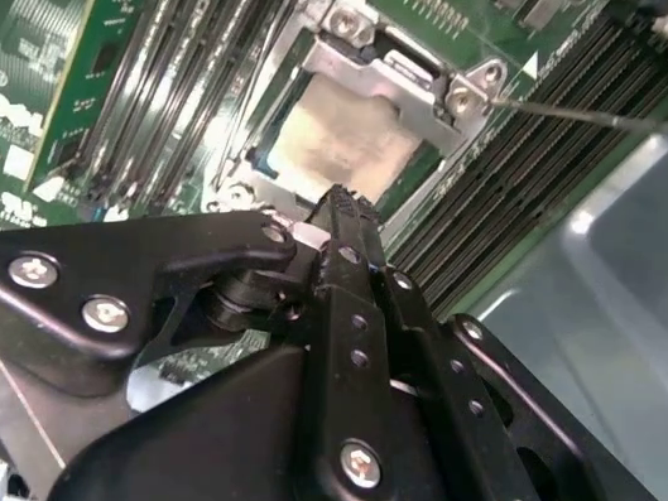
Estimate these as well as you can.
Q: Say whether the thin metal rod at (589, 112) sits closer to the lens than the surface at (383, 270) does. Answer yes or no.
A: no
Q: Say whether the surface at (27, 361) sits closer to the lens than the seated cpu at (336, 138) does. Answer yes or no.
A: yes
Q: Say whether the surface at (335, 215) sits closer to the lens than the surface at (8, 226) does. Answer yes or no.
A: yes
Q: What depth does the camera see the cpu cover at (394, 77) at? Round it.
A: Somewhere near 6 inches.
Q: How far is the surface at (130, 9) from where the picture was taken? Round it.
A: The camera is 5 inches from the surface at (130, 9).
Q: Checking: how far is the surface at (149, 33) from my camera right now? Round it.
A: The camera is 6 inches from the surface at (149, 33).
